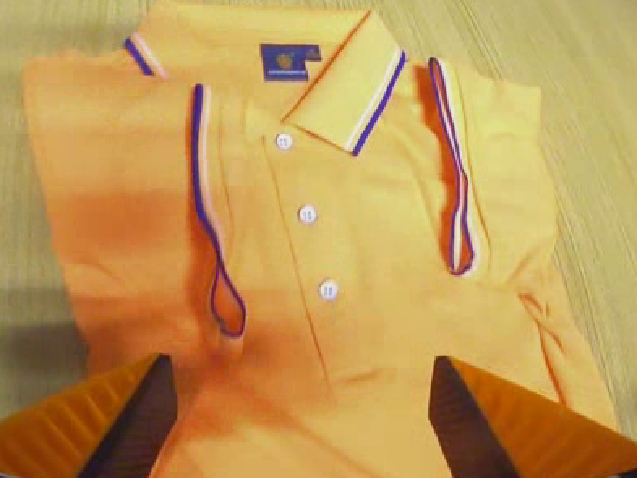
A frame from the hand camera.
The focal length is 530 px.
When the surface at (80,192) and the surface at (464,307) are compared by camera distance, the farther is the surface at (464,307).
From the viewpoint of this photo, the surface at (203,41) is 0.29 metres away.
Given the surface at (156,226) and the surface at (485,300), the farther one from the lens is the surface at (485,300).
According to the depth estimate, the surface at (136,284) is 0.23 metres from the camera.
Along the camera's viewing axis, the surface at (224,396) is 0.23 metres out.
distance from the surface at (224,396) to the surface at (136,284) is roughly 0.07 metres
